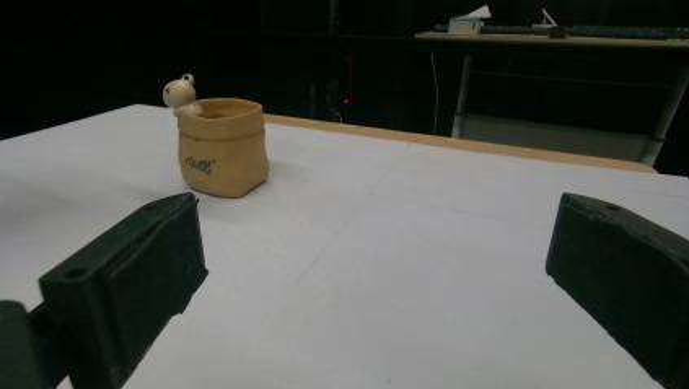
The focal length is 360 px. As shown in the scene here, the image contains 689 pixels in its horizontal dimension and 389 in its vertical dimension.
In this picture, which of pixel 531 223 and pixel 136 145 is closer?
pixel 531 223

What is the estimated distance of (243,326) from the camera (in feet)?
0.649

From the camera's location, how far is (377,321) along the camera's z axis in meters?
0.200

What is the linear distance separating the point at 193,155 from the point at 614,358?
1.075 feet

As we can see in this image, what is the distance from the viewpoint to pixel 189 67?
58.47 inches

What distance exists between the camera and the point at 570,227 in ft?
0.260

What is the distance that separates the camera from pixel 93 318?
0.053 m

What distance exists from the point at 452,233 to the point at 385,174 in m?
0.118

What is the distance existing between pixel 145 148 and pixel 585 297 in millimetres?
486

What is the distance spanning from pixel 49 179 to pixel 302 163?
0.264 m

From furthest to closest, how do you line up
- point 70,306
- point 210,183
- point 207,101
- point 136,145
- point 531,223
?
1. point 136,145
2. point 207,101
3. point 210,183
4. point 531,223
5. point 70,306

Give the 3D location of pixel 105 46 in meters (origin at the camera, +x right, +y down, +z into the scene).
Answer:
(-0.838, -0.519, 1.230)

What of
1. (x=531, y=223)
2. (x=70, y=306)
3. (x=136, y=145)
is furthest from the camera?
(x=136, y=145)

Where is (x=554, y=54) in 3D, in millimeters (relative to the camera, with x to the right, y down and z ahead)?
(572, -381, 956)

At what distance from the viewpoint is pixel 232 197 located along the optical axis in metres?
0.330

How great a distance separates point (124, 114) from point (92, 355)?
645 millimetres

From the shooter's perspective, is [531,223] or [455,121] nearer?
[531,223]

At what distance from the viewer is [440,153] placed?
1.402ft

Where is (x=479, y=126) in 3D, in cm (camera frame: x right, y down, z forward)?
(63.8, -32.3, 166.5)

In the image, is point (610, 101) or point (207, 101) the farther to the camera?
point (610, 101)

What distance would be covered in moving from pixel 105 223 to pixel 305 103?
4.961 ft

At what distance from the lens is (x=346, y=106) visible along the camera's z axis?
207.5cm

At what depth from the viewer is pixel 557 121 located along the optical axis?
156.0 centimetres
